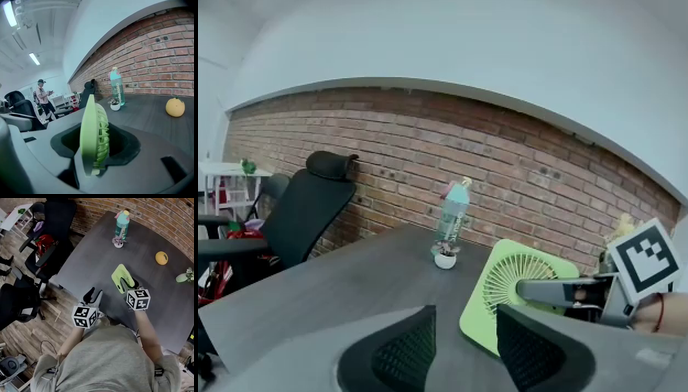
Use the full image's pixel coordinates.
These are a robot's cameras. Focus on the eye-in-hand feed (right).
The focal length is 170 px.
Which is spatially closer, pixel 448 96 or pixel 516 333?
pixel 516 333

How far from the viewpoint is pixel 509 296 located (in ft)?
0.627

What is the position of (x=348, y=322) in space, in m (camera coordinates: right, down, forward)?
(-0.156, 0.185, 0.201)

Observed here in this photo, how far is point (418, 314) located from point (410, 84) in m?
0.970

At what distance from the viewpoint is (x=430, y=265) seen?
458 millimetres

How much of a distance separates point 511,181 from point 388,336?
79.2cm

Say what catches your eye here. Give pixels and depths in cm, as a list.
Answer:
- fan (513, 286): 19.8 cm

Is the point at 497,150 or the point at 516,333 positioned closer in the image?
the point at 516,333

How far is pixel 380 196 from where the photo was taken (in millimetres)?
907

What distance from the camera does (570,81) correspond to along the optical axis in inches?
22.44

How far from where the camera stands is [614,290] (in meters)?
0.089

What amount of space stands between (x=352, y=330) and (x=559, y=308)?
230 mm

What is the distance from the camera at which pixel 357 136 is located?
954 mm

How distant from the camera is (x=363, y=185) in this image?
3.062 feet

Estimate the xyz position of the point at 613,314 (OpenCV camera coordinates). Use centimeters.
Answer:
(15.6, 10.6, 7.9)

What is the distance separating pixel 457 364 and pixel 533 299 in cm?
14.5

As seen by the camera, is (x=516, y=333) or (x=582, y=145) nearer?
(x=516, y=333)

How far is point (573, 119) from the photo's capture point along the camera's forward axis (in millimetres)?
571
